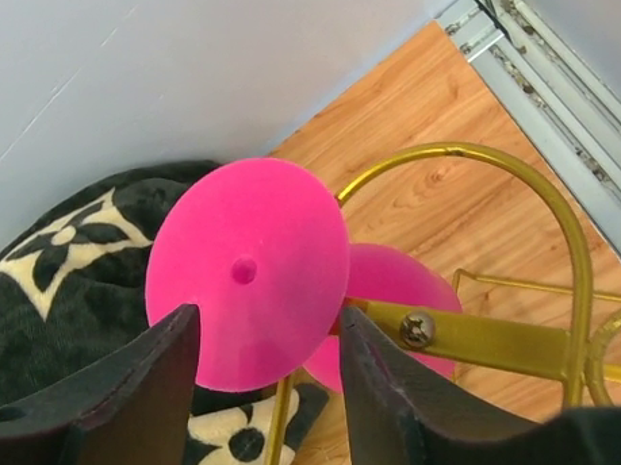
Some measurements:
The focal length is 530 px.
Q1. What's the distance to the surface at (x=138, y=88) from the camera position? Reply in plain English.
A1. From the lens, the surface at (x=138, y=88) is about 494 mm away.

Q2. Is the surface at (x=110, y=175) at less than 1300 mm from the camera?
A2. Yes.

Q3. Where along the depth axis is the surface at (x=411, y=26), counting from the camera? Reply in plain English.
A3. The distance between the camera and the surface at (x=411, y=26) comes out to 566 mm.

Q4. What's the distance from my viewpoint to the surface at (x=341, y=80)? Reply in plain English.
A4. The z-distance from the camera to the surface at (x=341, y=80) is 591 mm.

